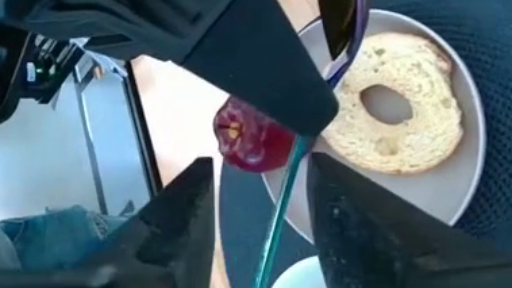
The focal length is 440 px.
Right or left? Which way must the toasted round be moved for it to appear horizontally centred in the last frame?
Left.
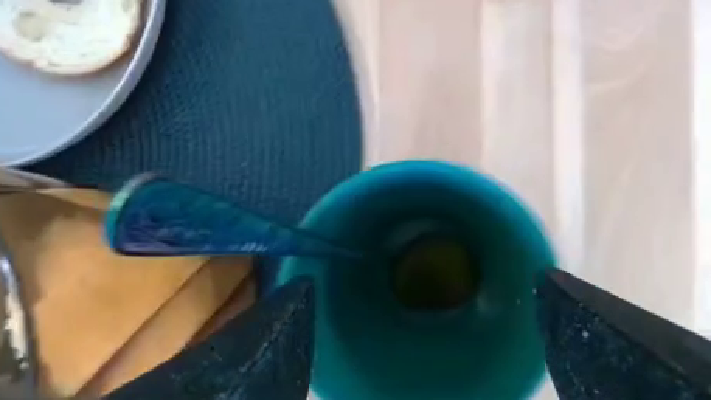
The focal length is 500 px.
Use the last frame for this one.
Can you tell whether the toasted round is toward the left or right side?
Left.
